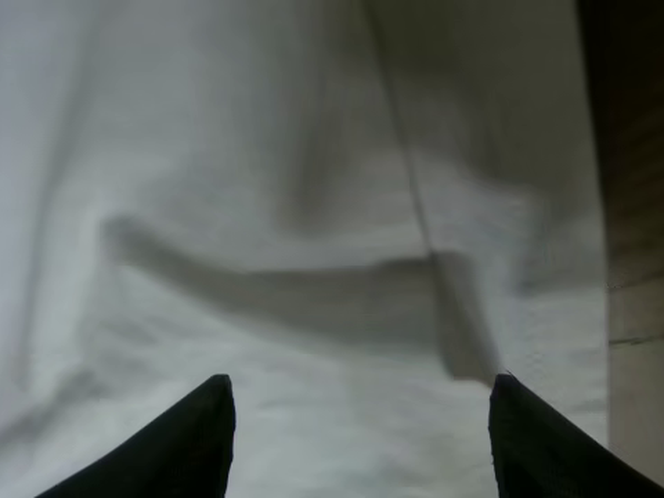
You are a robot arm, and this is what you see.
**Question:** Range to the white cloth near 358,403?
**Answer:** Roughly 14.8 cm

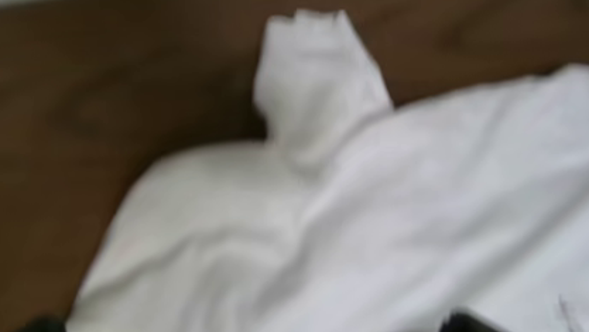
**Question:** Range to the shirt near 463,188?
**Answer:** Roughly 35.4 cm

